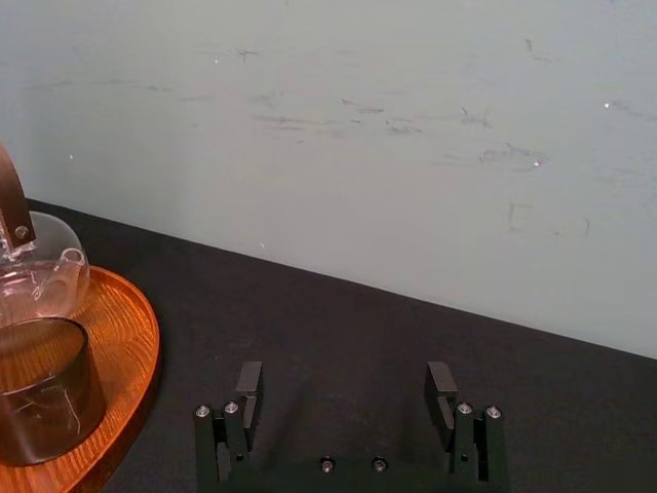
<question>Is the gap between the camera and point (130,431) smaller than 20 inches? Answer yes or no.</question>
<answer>Yes</answer>
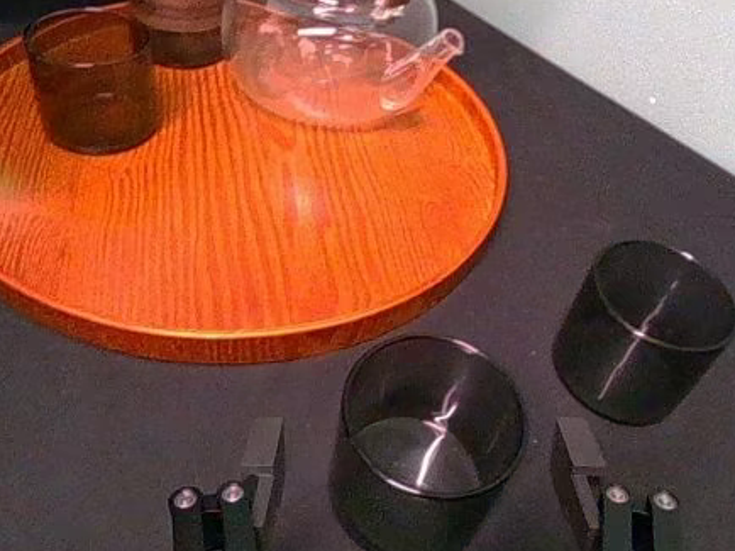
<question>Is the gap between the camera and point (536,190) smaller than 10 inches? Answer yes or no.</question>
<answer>No</answer>
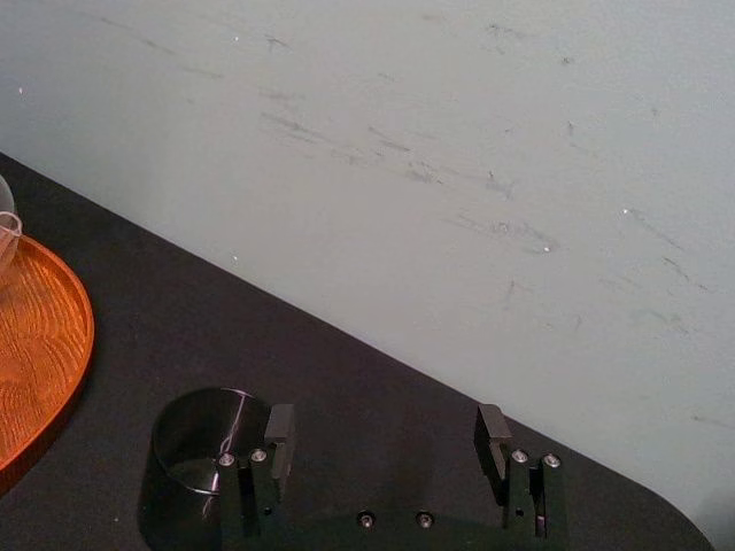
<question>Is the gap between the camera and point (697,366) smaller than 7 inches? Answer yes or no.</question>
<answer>No</answer>
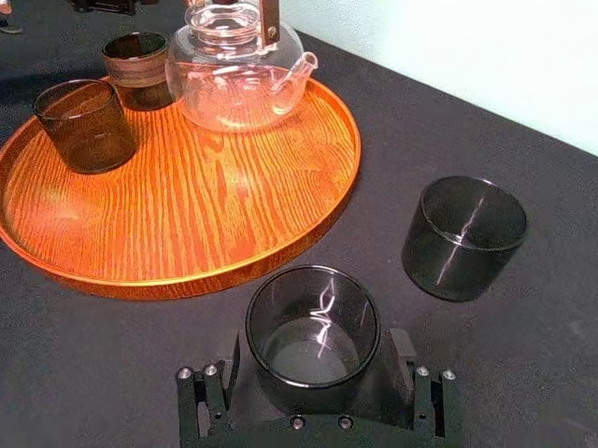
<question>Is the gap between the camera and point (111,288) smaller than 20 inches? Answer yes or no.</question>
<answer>Yes</answer>
